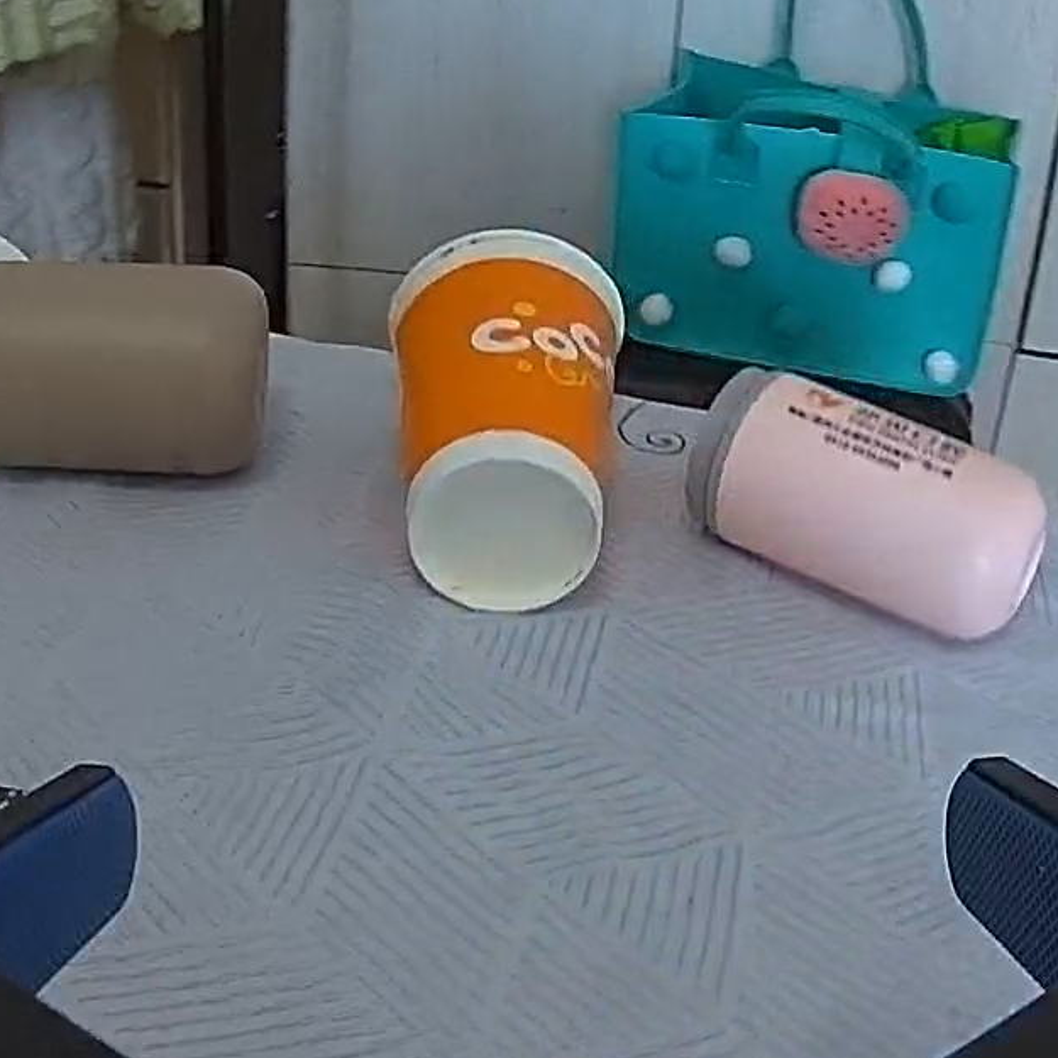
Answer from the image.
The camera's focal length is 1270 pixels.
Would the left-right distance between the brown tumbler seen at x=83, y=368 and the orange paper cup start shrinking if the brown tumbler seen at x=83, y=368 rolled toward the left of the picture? no
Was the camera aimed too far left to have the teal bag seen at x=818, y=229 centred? yes
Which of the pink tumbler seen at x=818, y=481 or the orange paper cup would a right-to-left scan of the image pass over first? the pink tumbler
